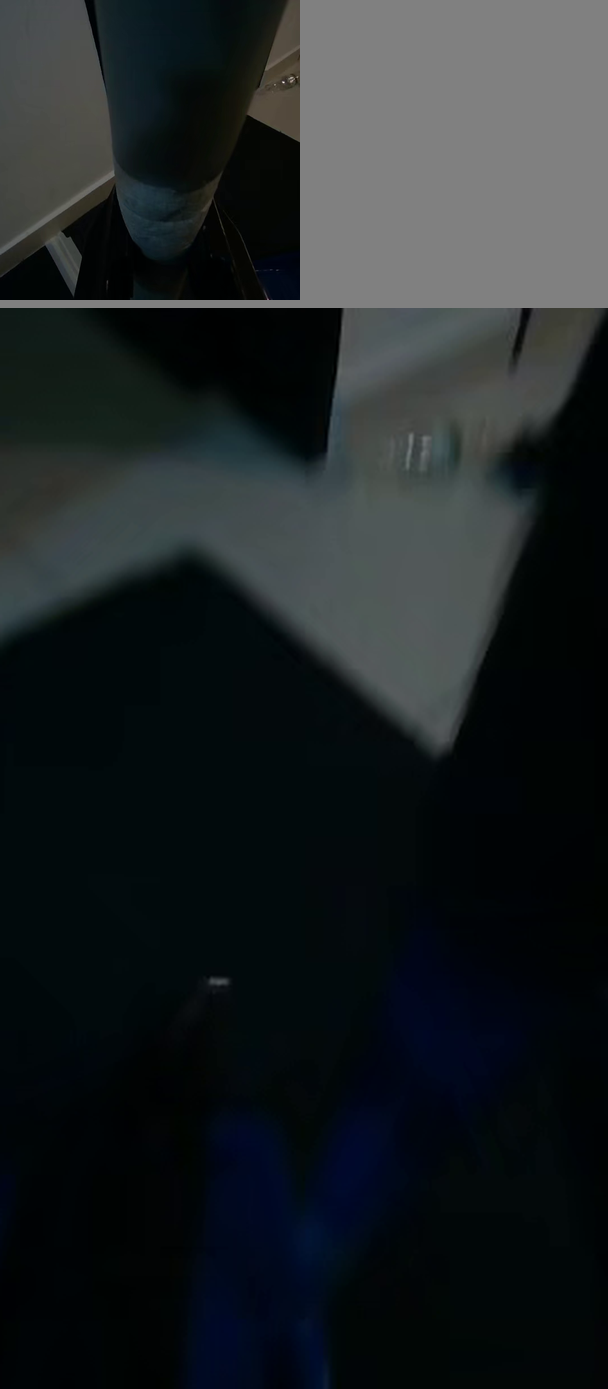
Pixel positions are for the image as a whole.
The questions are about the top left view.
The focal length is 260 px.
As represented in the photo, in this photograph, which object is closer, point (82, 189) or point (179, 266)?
point (179, 266)

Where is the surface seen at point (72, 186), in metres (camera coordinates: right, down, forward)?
(-0.236, 0.109, 0.766)

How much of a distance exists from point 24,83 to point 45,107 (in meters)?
0.074

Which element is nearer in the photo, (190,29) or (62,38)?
(190,29)

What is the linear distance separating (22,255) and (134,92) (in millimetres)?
878

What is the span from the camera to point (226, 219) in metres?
0.072

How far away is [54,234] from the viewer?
2.685 feet

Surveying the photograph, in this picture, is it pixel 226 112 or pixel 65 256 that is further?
pixel 65 256

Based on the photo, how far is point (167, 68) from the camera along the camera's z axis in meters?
0.055

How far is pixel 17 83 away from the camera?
1.619 ft

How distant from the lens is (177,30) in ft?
0.167

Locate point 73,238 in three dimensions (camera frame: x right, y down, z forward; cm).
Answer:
(-25.1, 28.9, 82.2)

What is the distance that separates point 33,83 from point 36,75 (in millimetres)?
19

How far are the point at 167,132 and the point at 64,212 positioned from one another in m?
0.802

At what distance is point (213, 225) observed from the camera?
69mm

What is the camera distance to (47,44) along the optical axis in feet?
1.612

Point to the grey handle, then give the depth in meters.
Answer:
(177, 124), 0.062 meters

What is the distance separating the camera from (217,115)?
0.205ft
